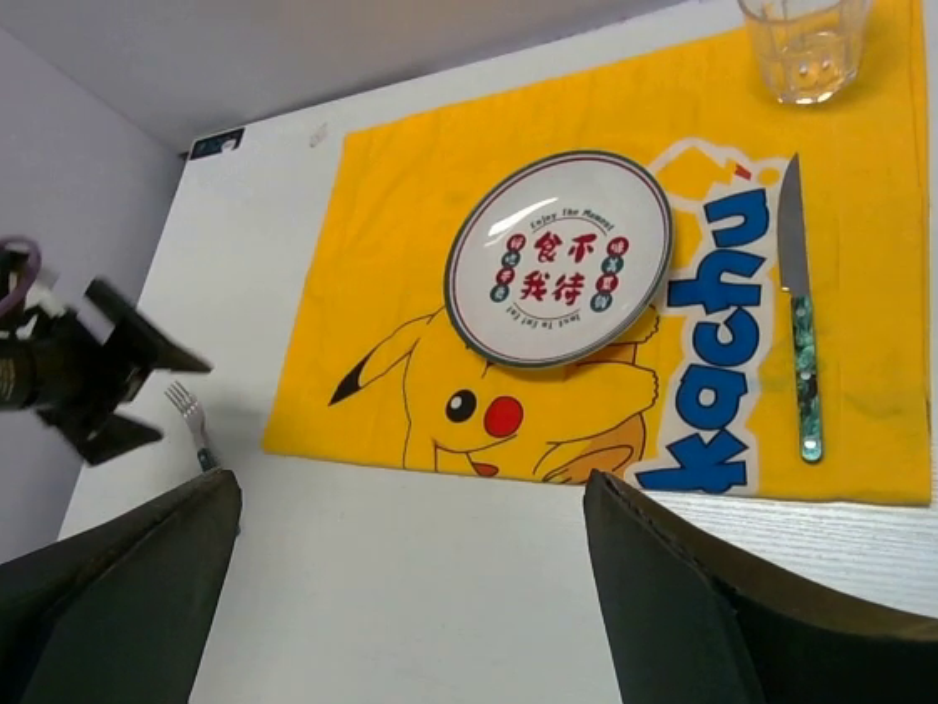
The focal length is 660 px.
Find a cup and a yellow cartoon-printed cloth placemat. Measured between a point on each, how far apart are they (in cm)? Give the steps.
Cup: pixel (803, 40), depth: about 44.8 cm
Yellow cartoon-printed cloth placemat: pixel (383, 388), depth: about 61.7 cm
Difference in the image plane: about 38.5 cm
Depth difference = 61.7 - 44.8 = 16.9 cm
Distance = sqrt(difference in the image plane^2 + depth difference^2) = sqrt(38.5^2 + 16.9^2) = 42.0 cm
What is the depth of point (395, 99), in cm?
74.5
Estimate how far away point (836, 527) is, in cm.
39.6
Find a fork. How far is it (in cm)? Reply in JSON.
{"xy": [183, 400], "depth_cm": 77.1}
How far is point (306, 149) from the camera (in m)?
0.802
